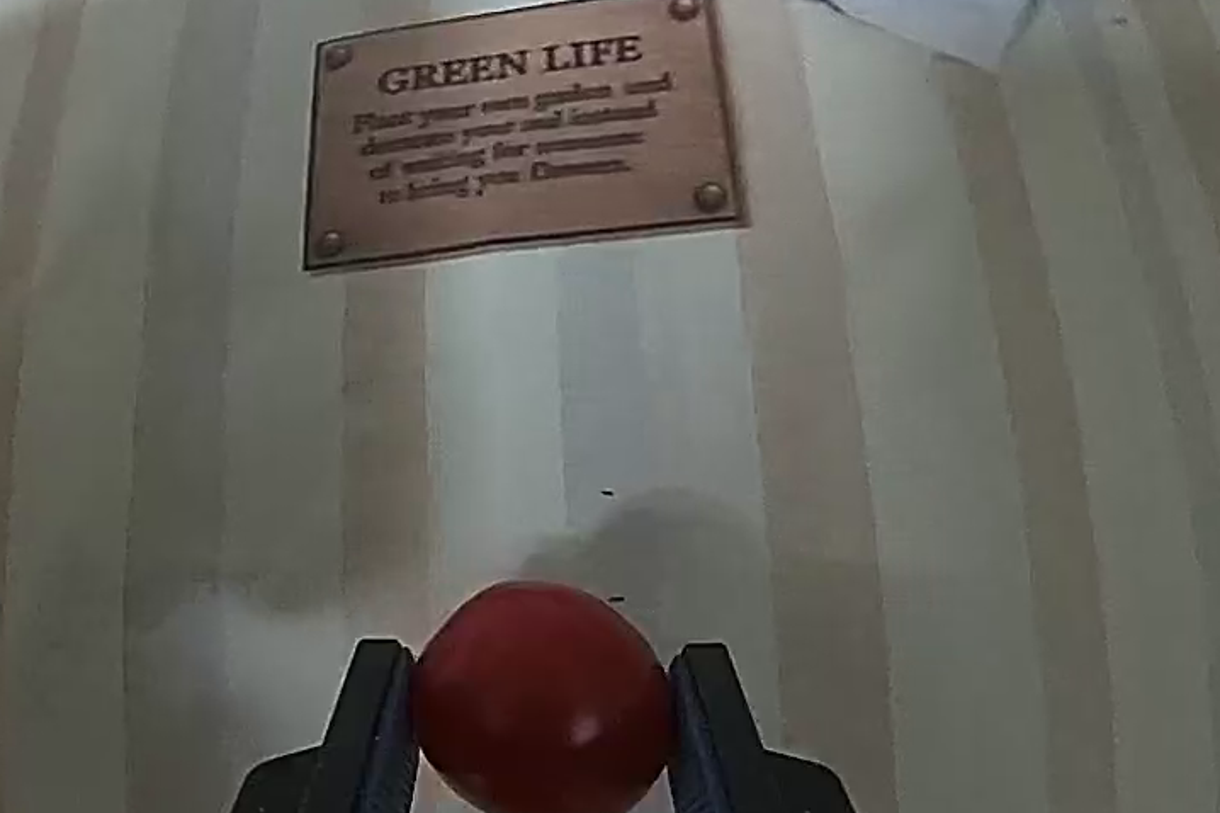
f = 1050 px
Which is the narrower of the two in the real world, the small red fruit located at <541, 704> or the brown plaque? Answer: The small red fruit
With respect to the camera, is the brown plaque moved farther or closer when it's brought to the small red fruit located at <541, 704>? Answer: Closer
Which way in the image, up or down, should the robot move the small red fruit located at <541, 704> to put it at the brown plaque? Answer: Up
